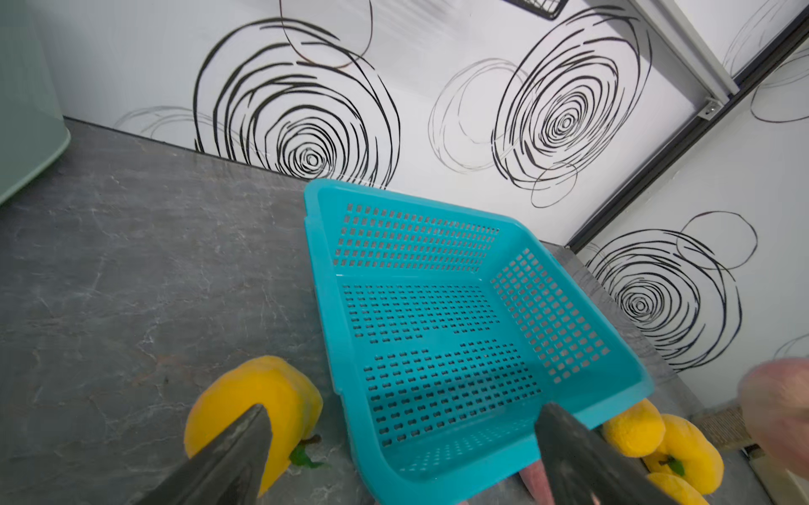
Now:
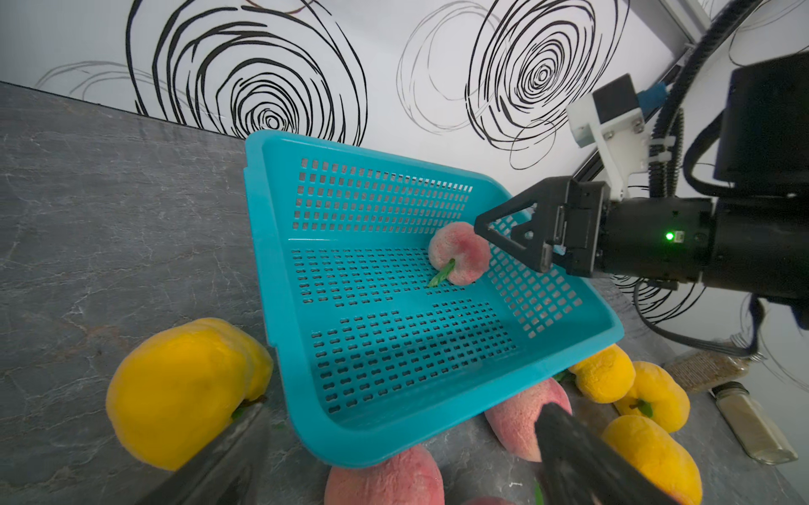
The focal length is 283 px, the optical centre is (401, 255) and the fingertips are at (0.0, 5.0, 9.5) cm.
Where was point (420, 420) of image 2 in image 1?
[468, 473]
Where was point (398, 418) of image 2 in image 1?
[446, 470]
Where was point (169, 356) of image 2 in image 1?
[242, 394]
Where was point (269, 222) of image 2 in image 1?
[327, 263]
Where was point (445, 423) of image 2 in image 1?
[491, 477]
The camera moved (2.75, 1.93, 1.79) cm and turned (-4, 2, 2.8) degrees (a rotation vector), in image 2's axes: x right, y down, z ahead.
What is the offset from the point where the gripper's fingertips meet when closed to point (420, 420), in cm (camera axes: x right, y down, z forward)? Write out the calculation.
In image 1: (468, 473)
Lens distortion: small
Without the rotation = (468, 473) rotated by (4, -2, -2.8) degrees = (464, 439)
Parallax in x = 464 − 420 = 44 px
Pixels from centre = 464 − 401 = 63 px
Depth = (focal length × move right − pixels from centre × move ahead) ÷ parallax = (283 × 2.75 − 63 × 1.79) ÷ 44 = (778.25 − 112.77) ÷ 44 = 665.48 ÷ 44 = 15.1 cm
Right of the camera ≈ 1.0 cm
Down from the camera ≈ 8.3 cm
Offset = (right, down, depth) − fingertips = (1.0, 8.3, 15.1) − (0.0, 5.0, 9.5) = (1.0, 3.3, 5.6) cm
Is that point where the fingertips would close? no
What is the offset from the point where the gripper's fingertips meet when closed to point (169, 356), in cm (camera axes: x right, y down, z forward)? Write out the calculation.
In image 1: (242, 394)
Lens distortion: small
Without the rotation = (242, 394) rotated by (4, -2, -2.8) degrees = (241, 380)
Parallax in x = 241 − 169 = 72 px
Pixels from centre = 241 − 401 = -160 px
Depth = (focal length × move right − pixels from centre × move ahead) ÷ parallax = (283 × 2.75 − (-160) × 1.79) ÷ 72 = (778.25 − (-286.4)) ÷ 72 = 1064.65 ÷ 72 = 14.8 cm
Right of the camera ≈ -12.2 cm
Down from the camera ≈ 4.9 cm
Offset = (right, down, depth) − fingertips = (-12.2, 4.9, 14.8) − (0.0, 5.0, 9.5) = (-12.2, -0.1, 5.3) cm
Is that point where the fingertips would close? no
